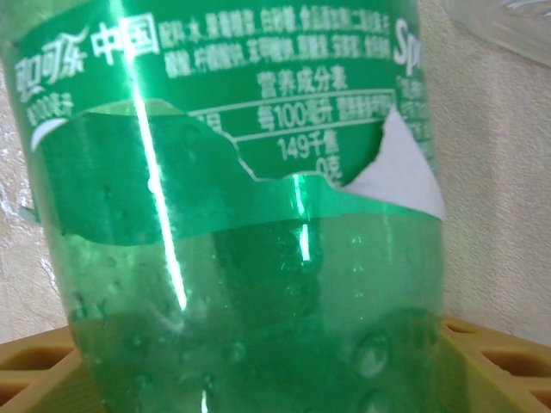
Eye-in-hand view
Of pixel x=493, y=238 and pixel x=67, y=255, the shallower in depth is pixel x=67, y=255.
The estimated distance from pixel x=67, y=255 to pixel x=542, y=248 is 11 cm.
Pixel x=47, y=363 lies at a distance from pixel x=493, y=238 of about 11 cm.
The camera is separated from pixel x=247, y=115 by 5 cm.
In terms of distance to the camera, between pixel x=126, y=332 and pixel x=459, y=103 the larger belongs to pixel x=459, y=103.
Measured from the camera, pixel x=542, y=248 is 9 cm away.
